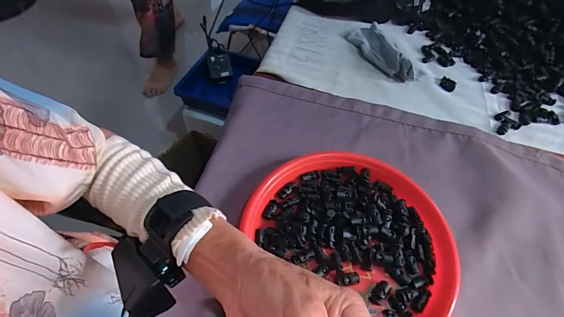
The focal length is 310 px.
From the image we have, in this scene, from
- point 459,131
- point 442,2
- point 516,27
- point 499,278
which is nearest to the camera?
point 499,278

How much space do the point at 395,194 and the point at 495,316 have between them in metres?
0.178

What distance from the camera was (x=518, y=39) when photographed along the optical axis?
0.634 meters

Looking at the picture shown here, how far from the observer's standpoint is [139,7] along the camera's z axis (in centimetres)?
102.9

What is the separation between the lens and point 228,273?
0.699 feet

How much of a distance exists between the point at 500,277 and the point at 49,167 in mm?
497

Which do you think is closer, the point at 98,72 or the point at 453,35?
the point at 453,35

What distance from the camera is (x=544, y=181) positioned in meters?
0.461

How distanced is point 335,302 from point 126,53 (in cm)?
177.1

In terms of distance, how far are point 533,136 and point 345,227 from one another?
1.312 feet

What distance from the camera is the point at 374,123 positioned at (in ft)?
1.716

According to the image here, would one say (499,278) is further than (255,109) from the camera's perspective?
No

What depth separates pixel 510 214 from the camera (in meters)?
0.425

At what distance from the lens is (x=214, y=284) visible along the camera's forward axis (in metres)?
0.223

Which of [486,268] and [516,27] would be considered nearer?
[486,268]

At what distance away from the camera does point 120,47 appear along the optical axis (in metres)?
1.591

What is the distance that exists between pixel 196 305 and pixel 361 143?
33.1 centimetres

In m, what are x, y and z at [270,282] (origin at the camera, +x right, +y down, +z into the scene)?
(-0.007, 0.075, 0.187)

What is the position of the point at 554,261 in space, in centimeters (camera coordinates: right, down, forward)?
(35.2, 13.3, 39.9)

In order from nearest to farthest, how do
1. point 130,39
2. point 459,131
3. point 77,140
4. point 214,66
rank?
point 77,140
point 459,131
point 214,66
point 130,39

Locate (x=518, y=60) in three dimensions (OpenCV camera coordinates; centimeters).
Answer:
(46.8, -19.4, 61.1)

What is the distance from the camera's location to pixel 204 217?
23.7cm

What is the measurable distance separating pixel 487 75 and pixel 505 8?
7.41 inches
